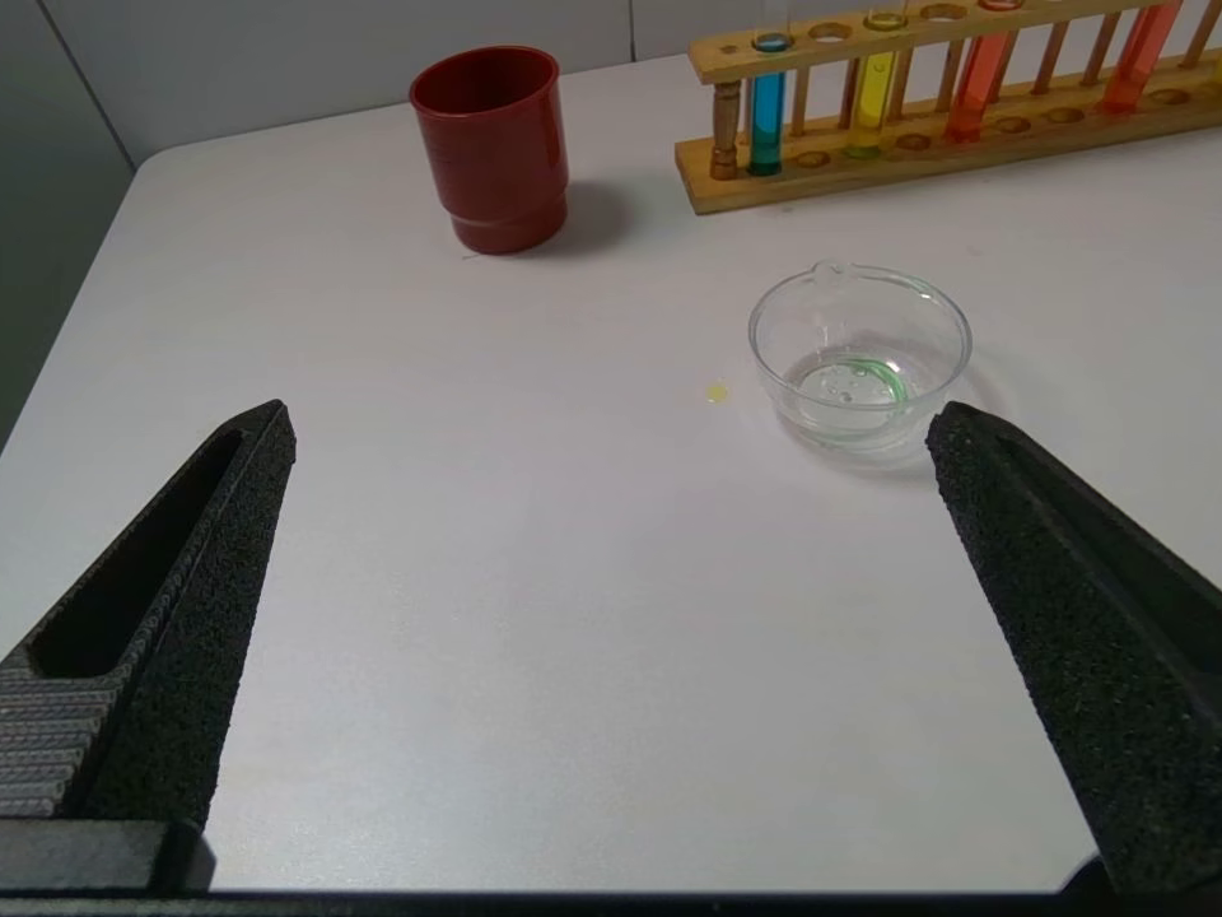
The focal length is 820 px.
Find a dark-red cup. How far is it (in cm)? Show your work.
Location: (498, 192)
Endpoints: (474, 50), (533, 245)
Apparent size = sqrt((533 - 474)**2 + (245 - 50)**2) = 204 px
Actual size ~ 11.4 cm
Distance from the camera = focal length * actual size / apparent size = 820 * 11.4 / 204 = 45.8 cm
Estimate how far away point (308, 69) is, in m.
0.619
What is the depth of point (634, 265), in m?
0.463
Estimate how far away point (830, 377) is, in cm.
38.4
